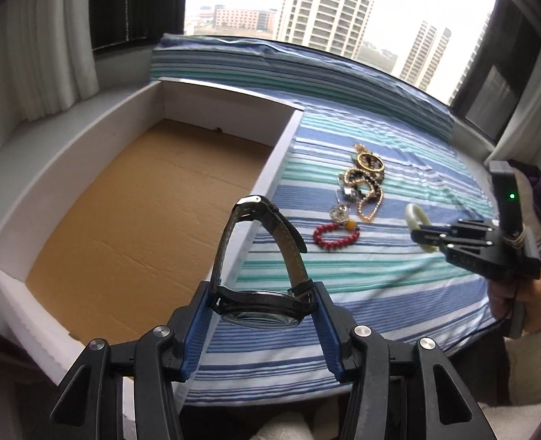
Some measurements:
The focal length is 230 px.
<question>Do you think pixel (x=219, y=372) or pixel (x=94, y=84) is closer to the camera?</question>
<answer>pixel (x=219, y=372)</answer>
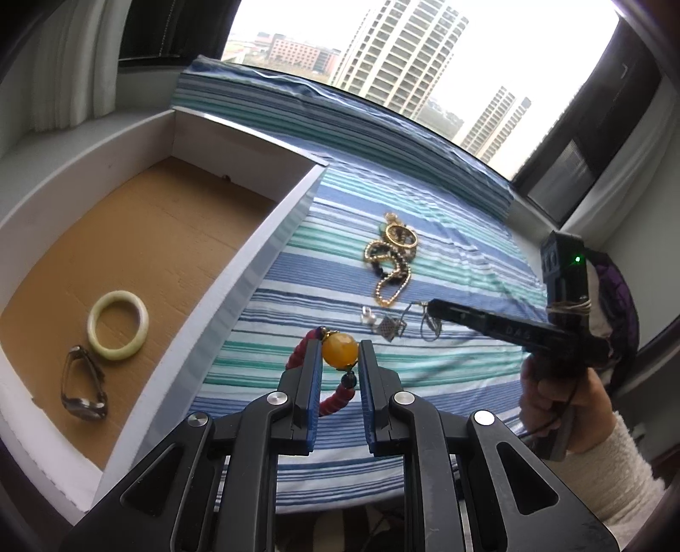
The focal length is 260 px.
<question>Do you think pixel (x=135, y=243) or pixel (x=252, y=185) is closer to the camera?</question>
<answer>pixel (x=135, y=243)</answer>
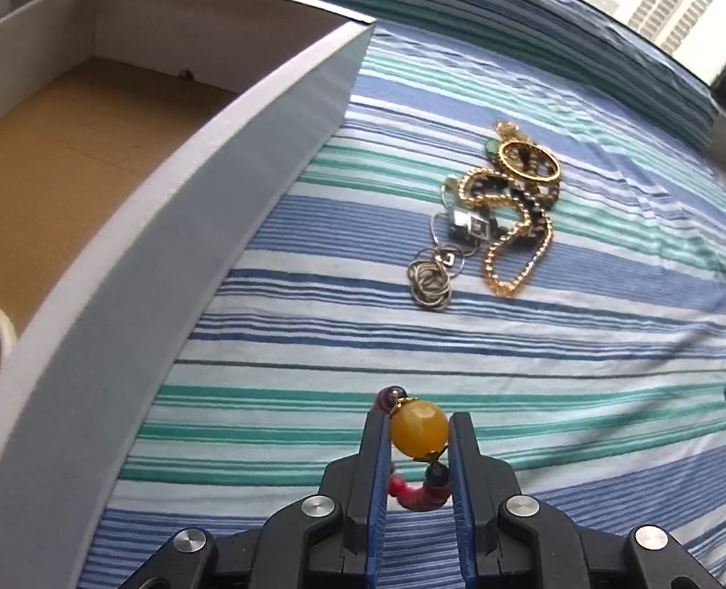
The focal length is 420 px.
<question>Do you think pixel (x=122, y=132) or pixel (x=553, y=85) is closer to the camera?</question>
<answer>pixel (x=122, y=132)</answer>
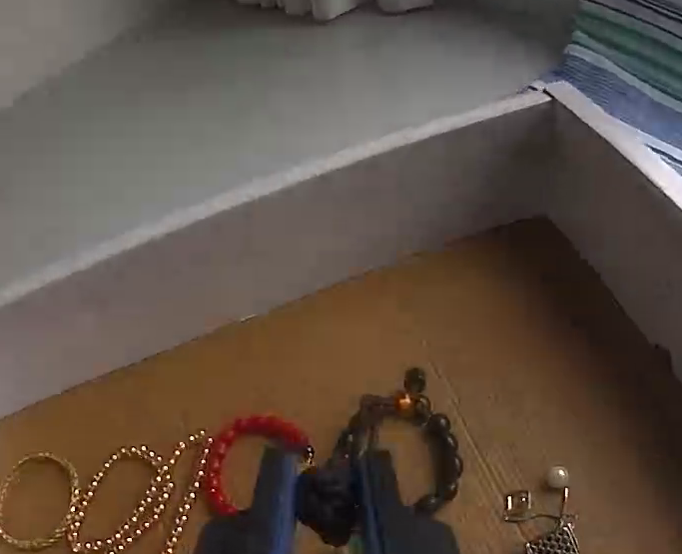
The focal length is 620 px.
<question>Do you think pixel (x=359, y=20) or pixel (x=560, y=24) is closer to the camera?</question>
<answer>pixel (x=560, y=24)</answer>
